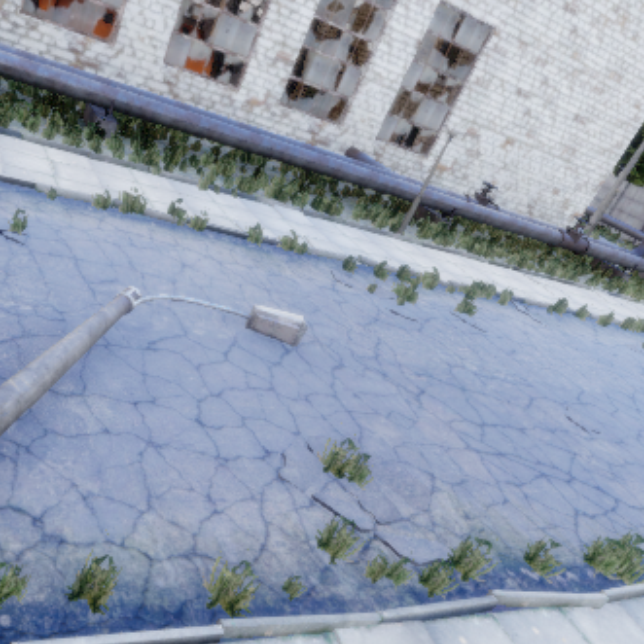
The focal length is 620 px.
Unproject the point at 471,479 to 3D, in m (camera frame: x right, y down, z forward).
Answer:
(1.85, 2.04, 8.43)

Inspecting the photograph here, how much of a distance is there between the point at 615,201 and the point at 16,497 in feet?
174

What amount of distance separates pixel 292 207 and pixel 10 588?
14.2 meters

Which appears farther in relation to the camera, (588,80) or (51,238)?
(588,80)

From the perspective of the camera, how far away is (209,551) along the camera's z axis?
17.2ft

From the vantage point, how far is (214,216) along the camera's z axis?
1377 centimetres

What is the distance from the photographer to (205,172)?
55.9 ft

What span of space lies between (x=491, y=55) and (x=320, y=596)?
2460cm

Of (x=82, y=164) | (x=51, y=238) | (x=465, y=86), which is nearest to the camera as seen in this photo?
(x=51, y=238)

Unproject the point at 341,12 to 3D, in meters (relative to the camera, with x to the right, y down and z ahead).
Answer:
(0.80, -16.87, 34.94)

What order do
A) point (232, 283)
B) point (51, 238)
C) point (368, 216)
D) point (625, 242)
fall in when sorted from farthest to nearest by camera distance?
point (625, 242) > point (368, 216) > point (232, 283) > point (51, 238)

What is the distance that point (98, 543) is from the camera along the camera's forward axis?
15.5ft

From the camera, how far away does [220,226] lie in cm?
1283

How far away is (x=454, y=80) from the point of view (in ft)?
90.2

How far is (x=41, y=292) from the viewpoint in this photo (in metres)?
7.67

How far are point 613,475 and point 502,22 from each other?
19960mm

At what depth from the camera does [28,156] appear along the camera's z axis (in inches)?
475

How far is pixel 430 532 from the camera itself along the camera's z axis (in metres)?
7.00

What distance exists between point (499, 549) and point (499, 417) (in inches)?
141

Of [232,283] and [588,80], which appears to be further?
[588,80]

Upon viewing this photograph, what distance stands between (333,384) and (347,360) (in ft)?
3.27

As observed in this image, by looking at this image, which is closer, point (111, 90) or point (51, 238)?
point (51, 238)

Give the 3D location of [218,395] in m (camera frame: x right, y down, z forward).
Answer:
(-1.28, 0.91, 7.44)
